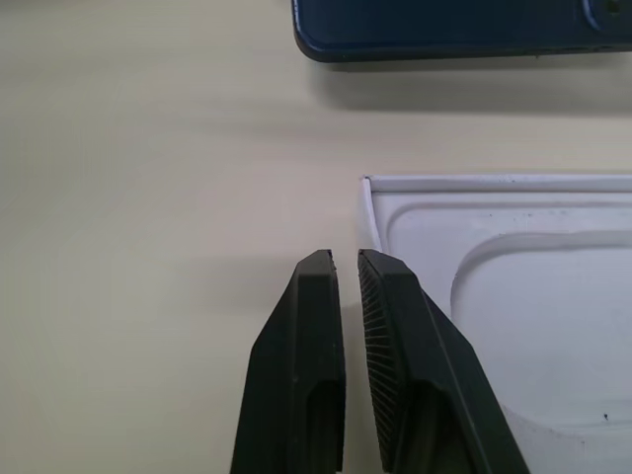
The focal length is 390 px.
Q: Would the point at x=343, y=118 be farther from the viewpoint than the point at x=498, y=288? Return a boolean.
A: true
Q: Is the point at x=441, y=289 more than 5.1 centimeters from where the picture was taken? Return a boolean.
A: true
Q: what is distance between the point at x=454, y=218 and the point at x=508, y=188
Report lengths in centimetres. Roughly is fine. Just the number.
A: 2
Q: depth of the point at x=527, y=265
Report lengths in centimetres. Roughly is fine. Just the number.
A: 12
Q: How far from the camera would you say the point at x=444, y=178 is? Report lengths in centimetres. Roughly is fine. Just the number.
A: 12
